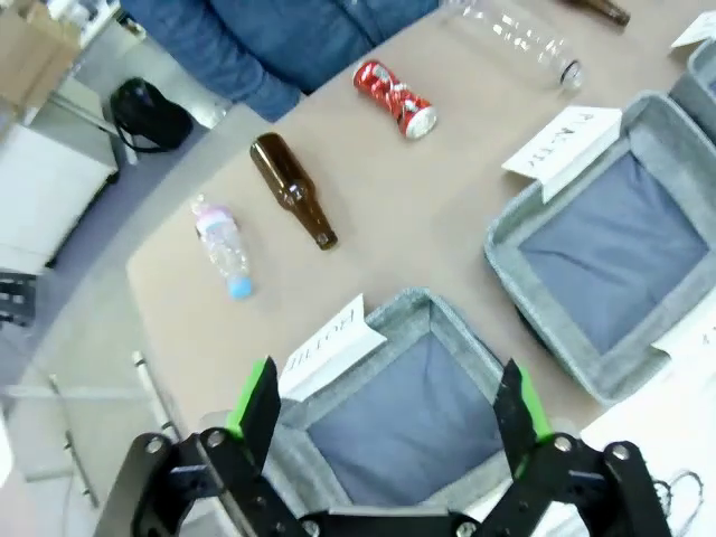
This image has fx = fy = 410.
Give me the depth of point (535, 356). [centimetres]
42.4 centimeters.
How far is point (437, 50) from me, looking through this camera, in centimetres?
53.1 centimeters.
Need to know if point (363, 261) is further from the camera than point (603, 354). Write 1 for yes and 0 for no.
1
